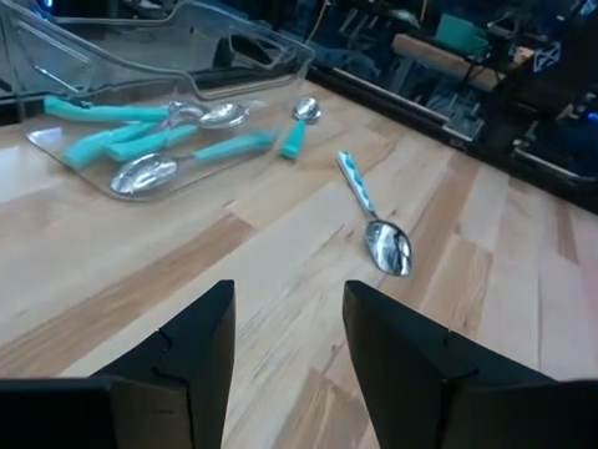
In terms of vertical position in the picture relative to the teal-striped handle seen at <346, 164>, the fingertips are further down.
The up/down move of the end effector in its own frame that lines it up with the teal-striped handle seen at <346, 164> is 3.3 centimetres down.
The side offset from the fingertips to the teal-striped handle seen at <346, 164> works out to 9.5 centimetres to the right.
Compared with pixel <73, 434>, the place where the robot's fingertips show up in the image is higher.
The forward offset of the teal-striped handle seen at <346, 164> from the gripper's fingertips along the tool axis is 36.3 centimetres.
